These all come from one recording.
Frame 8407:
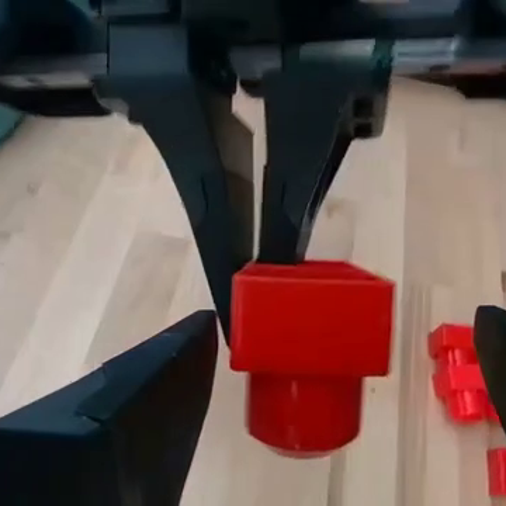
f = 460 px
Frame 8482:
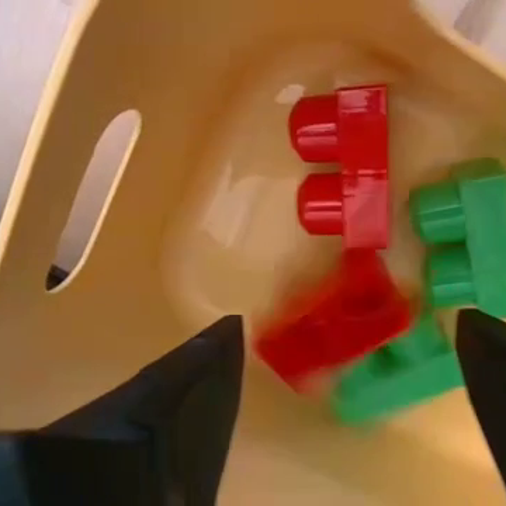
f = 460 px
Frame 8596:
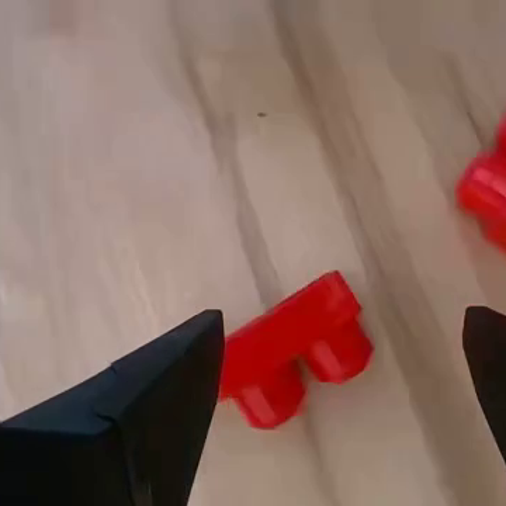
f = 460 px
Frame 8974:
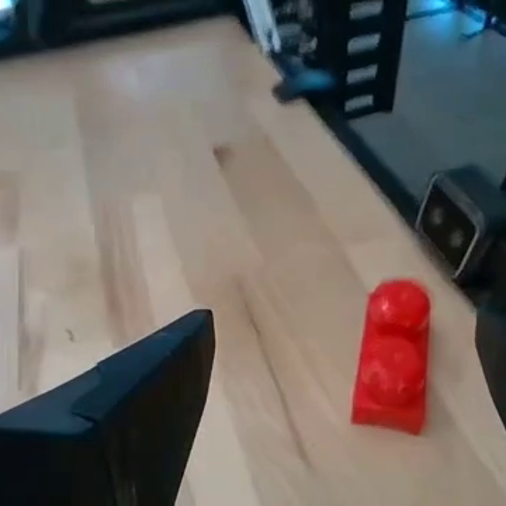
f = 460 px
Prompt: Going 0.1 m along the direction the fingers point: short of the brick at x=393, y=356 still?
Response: no

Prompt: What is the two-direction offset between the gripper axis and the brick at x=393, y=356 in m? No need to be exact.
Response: 0.03 right; 0.05 down

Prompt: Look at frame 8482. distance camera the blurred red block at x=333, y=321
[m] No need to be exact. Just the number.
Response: 0.20

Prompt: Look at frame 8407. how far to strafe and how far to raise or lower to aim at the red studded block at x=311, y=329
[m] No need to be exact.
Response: 0.01 left; 0.01 up

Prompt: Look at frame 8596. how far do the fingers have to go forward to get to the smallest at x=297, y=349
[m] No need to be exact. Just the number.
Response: 0.06

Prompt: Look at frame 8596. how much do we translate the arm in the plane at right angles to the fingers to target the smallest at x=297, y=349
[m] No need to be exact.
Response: 0.01 left; 0.04 down

